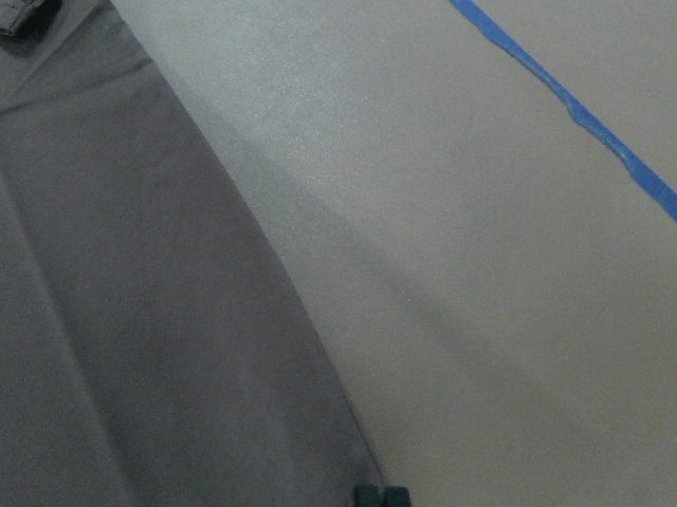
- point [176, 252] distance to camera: 0.259 meters.
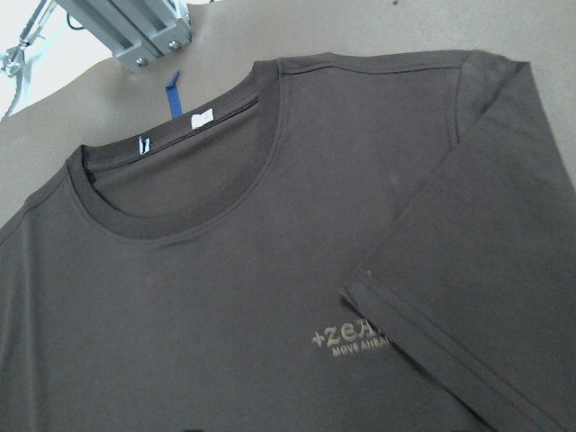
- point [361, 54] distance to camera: 0.298 meters.
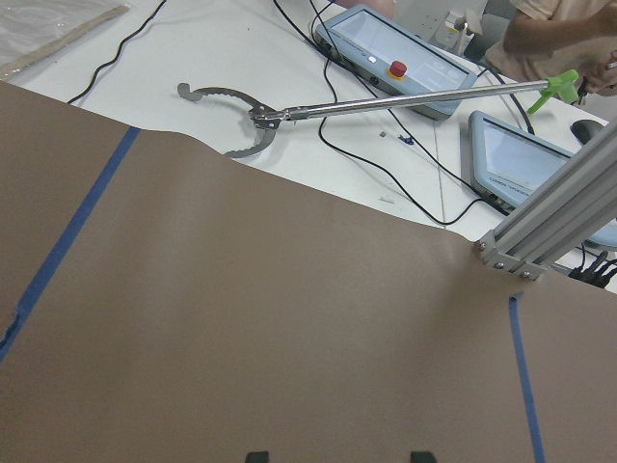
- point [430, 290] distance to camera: 0.423 meters.
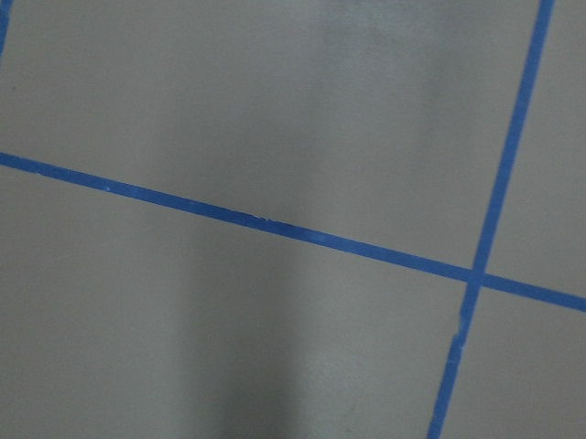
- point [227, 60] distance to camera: 0.322 meters.
